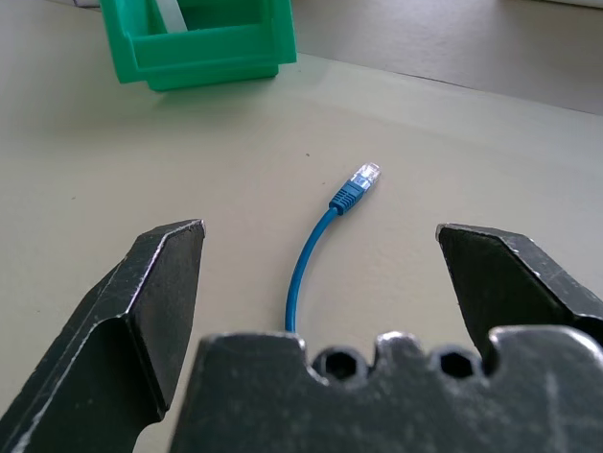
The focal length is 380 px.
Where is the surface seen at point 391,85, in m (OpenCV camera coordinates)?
(0.067, -0.105, 0.282)

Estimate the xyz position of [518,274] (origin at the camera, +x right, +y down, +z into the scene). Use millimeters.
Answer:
(40, 9, 70)

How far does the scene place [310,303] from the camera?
0.576 ft

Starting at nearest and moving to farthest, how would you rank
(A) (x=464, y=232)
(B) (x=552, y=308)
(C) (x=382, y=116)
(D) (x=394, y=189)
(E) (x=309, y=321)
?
(B) (x=552, y=308) → (A) (x=464, y=232) → (E) (x=309, y=321) → (D) (x=394, y=189) → (C) (x=382, y=116)

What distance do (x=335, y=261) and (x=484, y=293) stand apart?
11.1 centimetres

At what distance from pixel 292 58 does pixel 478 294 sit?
0.782 ft

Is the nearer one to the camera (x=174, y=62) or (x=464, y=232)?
(x=464, y=232)

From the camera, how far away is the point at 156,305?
0.222 feet

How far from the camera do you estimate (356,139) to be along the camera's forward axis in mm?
247

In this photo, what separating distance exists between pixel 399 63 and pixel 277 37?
10.1 centimetres

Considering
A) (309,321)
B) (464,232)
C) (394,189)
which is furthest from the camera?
(394,189)

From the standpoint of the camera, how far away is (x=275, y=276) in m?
0.18

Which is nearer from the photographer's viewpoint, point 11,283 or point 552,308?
point 552,308

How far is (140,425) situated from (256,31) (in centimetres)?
25.8

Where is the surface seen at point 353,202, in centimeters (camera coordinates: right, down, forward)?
(2.8, -1.3, 20.9)

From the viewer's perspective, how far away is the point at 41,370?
5.2 centimetres

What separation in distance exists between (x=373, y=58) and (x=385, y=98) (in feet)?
0.18

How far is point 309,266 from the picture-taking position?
7.41 inches

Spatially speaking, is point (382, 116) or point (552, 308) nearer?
point (552, 308)

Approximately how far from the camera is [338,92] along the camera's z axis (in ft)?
0.92

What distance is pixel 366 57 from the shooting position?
1.007 feet

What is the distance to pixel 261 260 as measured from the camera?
0.19 meters
